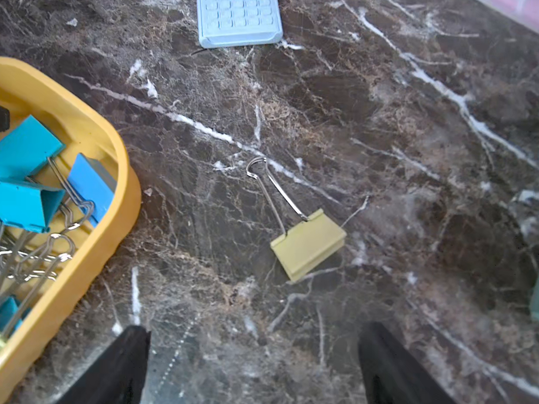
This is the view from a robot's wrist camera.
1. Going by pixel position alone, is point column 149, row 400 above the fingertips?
no
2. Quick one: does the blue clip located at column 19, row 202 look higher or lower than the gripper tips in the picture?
higher
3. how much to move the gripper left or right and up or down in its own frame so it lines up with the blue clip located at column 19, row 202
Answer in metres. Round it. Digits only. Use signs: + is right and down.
[-0.17, 0.02]
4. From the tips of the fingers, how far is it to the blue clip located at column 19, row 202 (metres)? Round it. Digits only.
0.21
